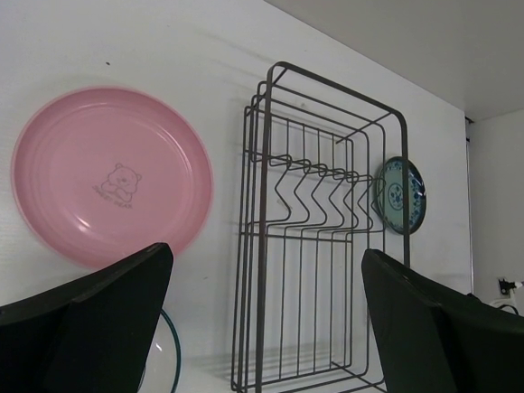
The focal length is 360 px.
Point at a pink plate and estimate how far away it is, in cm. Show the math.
Location: (113, 178)
Opposite edges: (14, 192), (207, 157)
Apparent span = √((207 − 14)² + (192 − 157)²) = 196 px
Actual span ≈ 19.5 cm
Depth = focal length × actual span ÷ apparent span = 360 × 19.5 ÷ 196 = 35.8 cm
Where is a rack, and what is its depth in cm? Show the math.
Location: (313, 152)
Opposite edges: (239, 242), (409, 250)
Apparent span = √((409 − 239)² + (250 − 242)²) = 170 px
Actual span ≈ 24.6 cm
Depth = focal length × actual span ÷ apparent span = 360 × 24.6 ÷ 170 = 52.1 cm
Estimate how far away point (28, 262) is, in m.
0.34
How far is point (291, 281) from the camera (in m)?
0.52
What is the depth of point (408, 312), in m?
0.10
